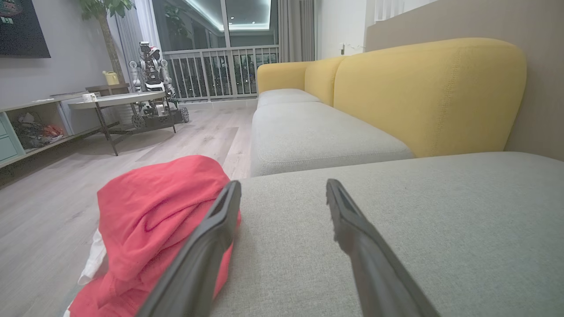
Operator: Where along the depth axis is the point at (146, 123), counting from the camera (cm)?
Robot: About 263.3 centimeters
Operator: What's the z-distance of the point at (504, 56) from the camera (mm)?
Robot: About 600 millimeters
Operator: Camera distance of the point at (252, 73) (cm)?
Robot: About 382.4 centimeters
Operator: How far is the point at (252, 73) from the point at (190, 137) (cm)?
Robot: About 214.5 centimeters
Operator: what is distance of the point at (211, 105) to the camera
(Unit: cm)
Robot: About 390.7 centimeters
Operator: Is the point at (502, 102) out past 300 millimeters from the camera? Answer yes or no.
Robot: Yes
